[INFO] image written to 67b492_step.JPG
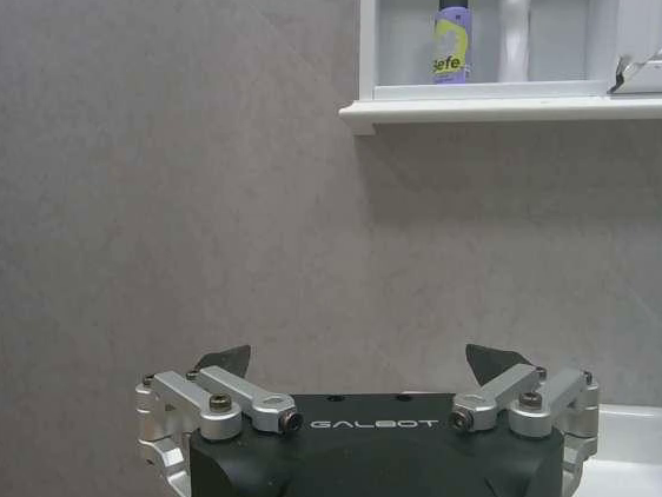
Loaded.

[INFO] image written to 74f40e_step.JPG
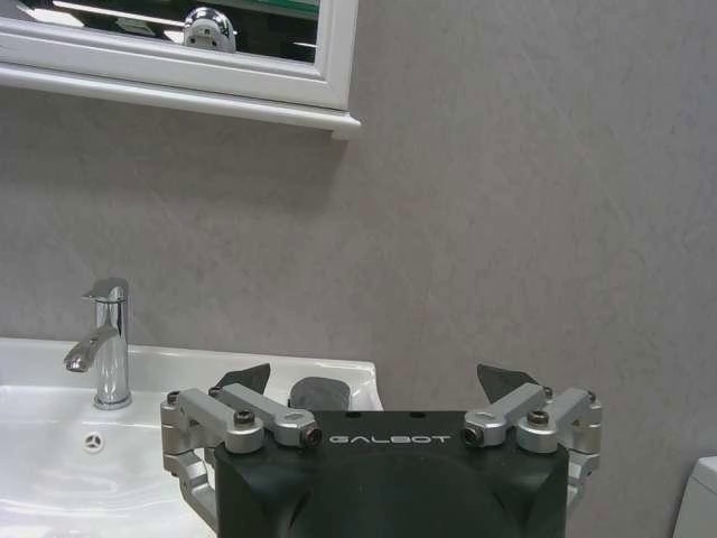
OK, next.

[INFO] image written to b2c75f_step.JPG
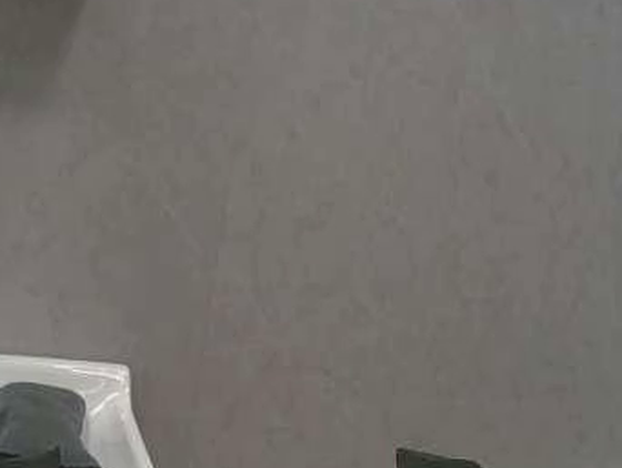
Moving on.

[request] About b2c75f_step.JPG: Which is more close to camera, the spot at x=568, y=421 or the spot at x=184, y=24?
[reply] the spot at x=184, y=24
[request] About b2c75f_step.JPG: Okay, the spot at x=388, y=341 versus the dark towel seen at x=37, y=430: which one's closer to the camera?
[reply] the dark towel seen at x=37, y=430
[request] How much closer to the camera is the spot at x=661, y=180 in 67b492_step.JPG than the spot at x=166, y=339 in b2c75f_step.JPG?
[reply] 14.6 cm
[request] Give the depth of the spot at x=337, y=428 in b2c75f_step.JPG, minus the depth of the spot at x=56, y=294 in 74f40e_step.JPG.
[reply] 14.0 cm
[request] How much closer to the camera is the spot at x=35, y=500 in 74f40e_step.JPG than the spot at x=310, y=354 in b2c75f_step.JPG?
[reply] 22.6 cm
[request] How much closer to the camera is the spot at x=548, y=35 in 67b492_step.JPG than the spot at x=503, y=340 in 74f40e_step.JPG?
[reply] 18.9 cm
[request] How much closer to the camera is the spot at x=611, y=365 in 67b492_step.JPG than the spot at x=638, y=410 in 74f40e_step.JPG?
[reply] 22.2 cm
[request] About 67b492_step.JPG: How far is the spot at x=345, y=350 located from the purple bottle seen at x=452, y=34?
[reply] approx. 44.2 cm
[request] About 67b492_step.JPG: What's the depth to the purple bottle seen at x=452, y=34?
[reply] approx. 53.8 cm
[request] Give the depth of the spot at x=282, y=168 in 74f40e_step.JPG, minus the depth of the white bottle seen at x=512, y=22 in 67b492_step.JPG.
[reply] 13.3 cm
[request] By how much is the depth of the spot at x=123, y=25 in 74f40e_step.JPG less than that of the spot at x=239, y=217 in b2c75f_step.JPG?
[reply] 18.3 cm
